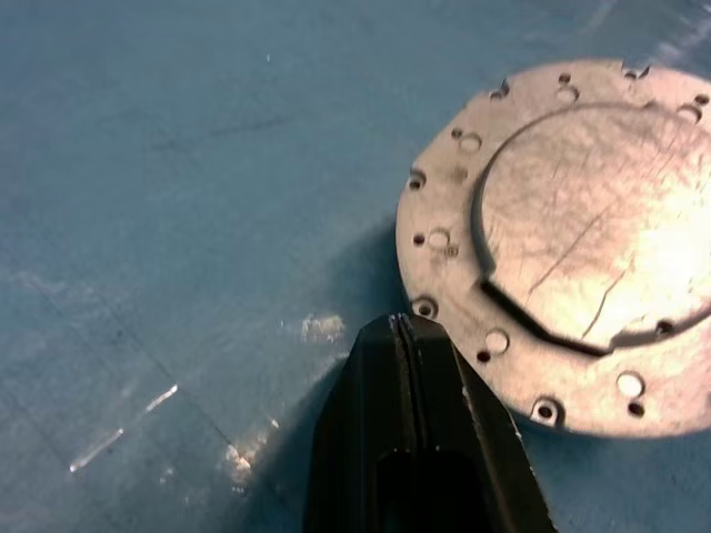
Q1. Can you tell how far the lid located at (579, 233) is from the camera (inches)? Just the number.
A1. 3.8

Q2. How far does the spot at pixel (690, 164) lie from the point of view of this shot (inches)? Just the number.
A2. 3.9

Q3. Can you tell if the spot at pixel (198, 142) is closer to the camera than the spot at pixel (137, 369)? True or false?
A3. False.

Q4. Give the depth of the spot at pixel (621, 518) relative to the camera. Measure in inches. Just the number.
A4. 4.3

Q5. Estimate depth: the spot at pixel (486, 149). Measure in inches. Just the number.
A5. 4.4

Q6. The spot at pixel (639, 349) is how far from the lid located at (579, 233) (inches)? Just the number.
A6. 1.1

Q7. is the spot at pixel (639, 349) further away than 2 inches from cam
True or false?
A7. True.

